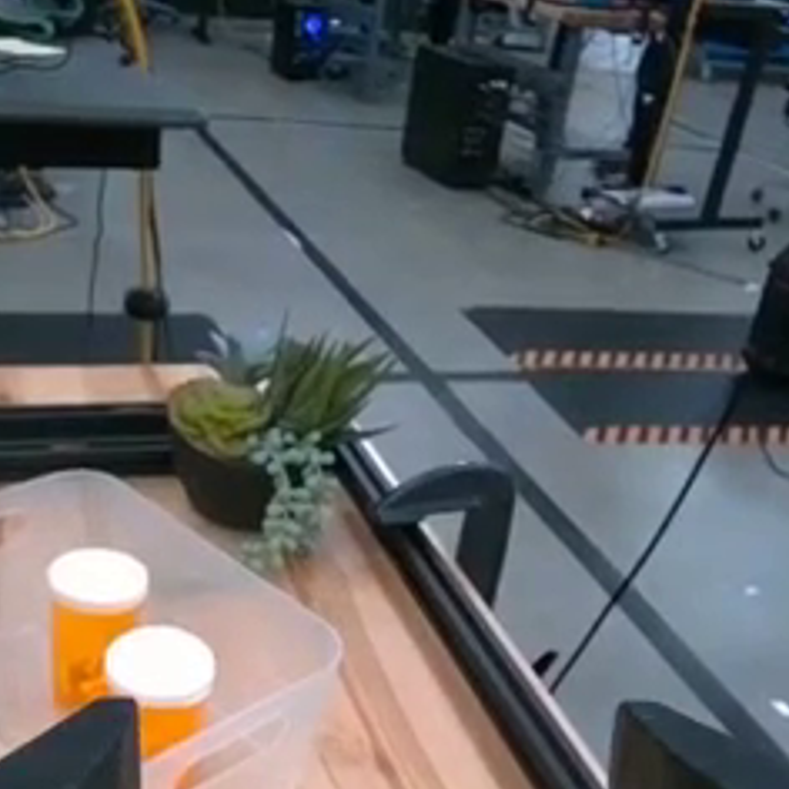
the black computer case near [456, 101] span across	17 inches
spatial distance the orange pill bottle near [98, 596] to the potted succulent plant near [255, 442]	8 inches
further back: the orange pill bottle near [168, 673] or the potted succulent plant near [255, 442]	the potted succulent plant
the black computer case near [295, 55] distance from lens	238 inches
